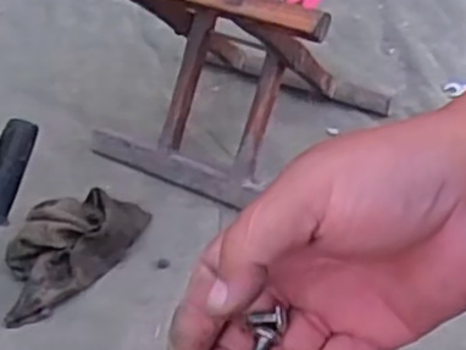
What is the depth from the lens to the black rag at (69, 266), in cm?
86.7
